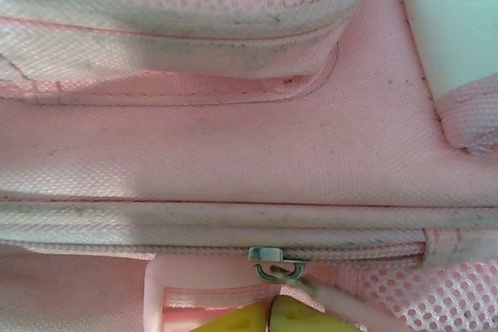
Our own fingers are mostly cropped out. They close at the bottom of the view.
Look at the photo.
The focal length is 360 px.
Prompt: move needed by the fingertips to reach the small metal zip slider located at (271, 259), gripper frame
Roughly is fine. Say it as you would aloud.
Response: left by zero centimetres, up by two centimetres, back by one centimetre

